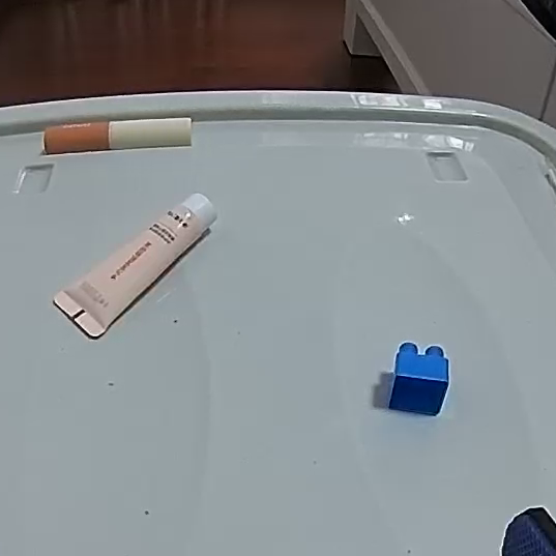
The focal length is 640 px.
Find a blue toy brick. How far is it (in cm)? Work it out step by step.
Position in the image: (419, 381)
Opposite edges: (414, 414), (425, 349)
Apparent span = sqrt((425 - 414)**2 + (414 - 349)**2) = 66 px
Real span ~ 2.4 cm
Depth = focal length * real span / apparent span = 640 * 2.4 / 66 = 23.3 cm
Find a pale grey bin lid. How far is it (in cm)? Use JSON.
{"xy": [240, 459], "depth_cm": 21.8}
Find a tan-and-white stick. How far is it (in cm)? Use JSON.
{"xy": [120, 134], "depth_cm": 33.6}
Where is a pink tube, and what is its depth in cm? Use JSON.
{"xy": [138, 265], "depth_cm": 27.0}
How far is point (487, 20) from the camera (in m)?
0.602
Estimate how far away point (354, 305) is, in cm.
26.8
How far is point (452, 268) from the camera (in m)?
0.284
